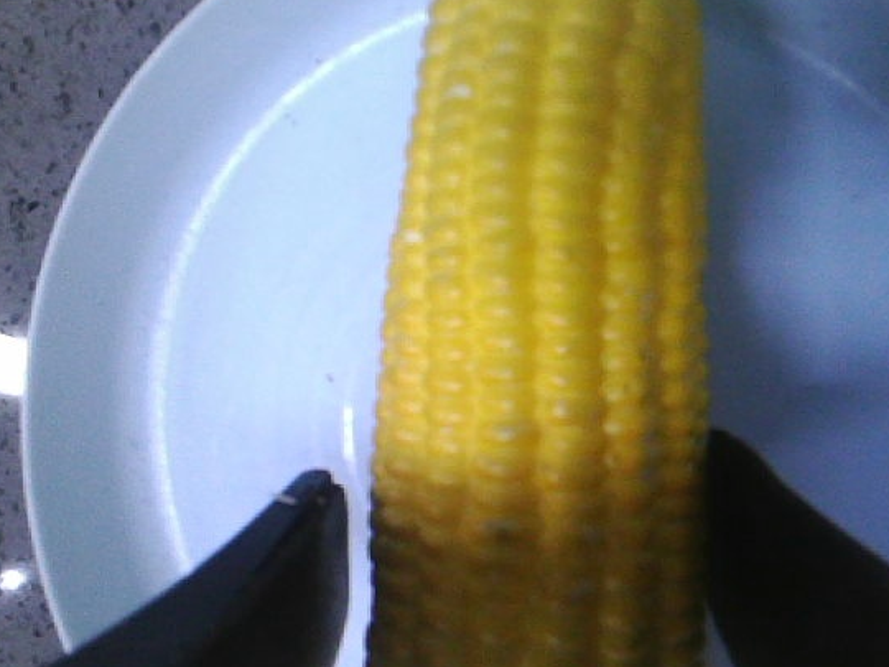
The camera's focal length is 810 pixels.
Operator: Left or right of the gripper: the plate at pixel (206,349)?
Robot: Left
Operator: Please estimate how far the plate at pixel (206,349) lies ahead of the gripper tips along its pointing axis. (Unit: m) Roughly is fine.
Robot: 0.05 metres
